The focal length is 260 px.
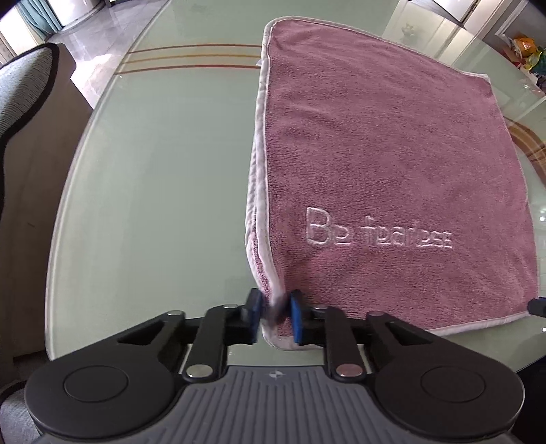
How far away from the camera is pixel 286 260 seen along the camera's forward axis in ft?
0.505

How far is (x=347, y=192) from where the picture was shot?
0.171 meters

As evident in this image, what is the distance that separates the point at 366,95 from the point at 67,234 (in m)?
0.294

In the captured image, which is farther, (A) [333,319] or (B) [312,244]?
(B) [312,244]

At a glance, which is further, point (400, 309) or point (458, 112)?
point (458, 112)

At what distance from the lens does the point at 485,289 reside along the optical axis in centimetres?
16.8

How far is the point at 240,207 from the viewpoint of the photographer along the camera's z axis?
7.20 inches

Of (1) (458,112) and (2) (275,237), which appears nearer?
(2) (275,237)

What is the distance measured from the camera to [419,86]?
0.706 feet

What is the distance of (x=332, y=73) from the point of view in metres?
0.202

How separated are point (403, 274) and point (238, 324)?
12.6cm

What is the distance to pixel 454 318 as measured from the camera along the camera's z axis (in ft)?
0.527

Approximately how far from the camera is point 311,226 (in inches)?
6.37

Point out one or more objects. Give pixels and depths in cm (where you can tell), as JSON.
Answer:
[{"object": "upholstered chair", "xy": [24, 102]}, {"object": "pink towel", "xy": [392, 164], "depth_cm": 18.2}, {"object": "pale green glass table", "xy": [163, 164]}]

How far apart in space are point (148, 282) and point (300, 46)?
0.835ft

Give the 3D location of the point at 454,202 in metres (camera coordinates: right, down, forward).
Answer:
(0.158, -0.029, 0.185)

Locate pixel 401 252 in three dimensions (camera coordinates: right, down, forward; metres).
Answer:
(0.090, 0.013, 0.168)

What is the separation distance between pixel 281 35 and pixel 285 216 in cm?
20.2
